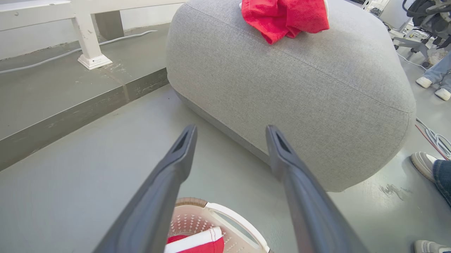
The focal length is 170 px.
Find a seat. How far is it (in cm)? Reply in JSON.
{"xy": [300, 91], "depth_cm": 29.6}
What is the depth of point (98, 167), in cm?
40.1
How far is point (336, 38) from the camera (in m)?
0.32
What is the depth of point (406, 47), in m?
2.31
